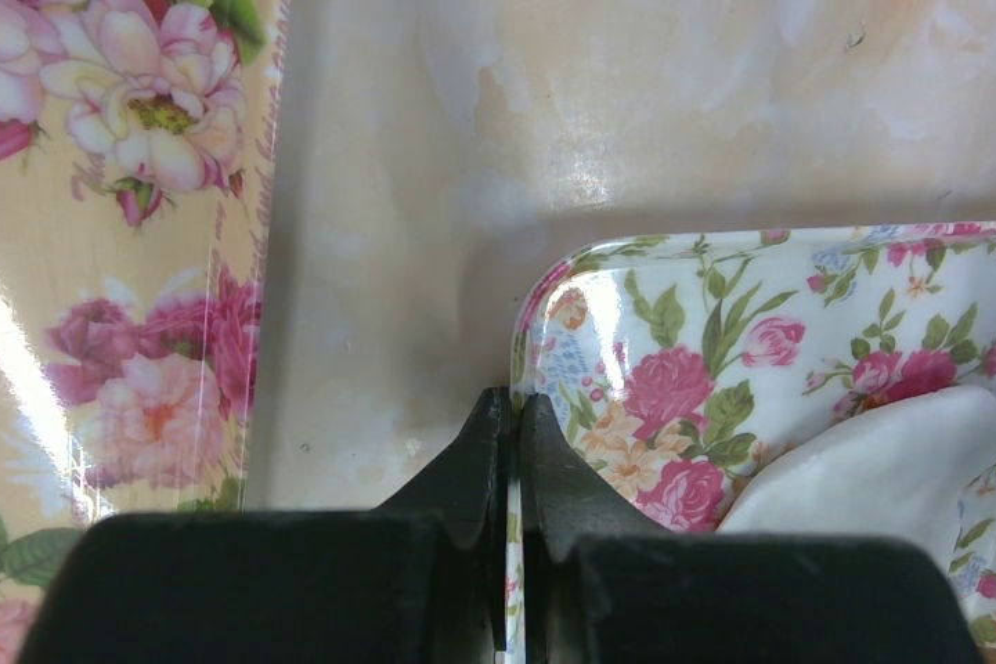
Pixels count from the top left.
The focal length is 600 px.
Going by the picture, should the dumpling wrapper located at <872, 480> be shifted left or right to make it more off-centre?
Right.

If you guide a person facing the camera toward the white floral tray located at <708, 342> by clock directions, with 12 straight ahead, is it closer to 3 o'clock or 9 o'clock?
9 o'clock.

